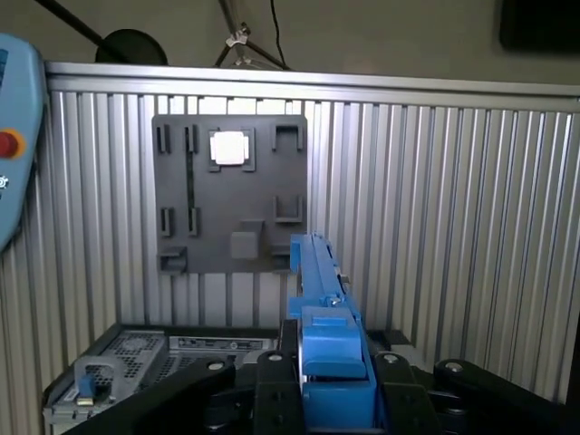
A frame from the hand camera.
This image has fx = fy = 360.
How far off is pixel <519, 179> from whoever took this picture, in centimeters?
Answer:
51.4 cm
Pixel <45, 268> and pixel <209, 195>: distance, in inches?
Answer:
9.8 in
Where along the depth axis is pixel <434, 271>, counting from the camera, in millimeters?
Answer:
523 mm
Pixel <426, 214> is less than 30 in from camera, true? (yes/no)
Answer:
yes
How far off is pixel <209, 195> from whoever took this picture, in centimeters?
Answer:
48.6 cm
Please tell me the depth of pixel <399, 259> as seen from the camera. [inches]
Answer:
20.4 in
